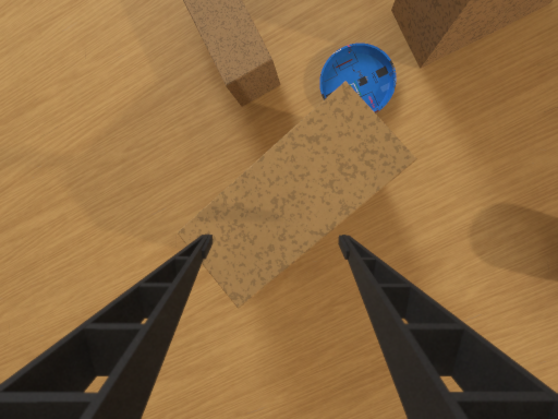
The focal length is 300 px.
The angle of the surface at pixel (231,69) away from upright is 90°.
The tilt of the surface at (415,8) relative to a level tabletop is 90°.
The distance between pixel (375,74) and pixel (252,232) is 20.1 cm.
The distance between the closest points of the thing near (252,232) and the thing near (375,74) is 0.9 cm.
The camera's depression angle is 82°.
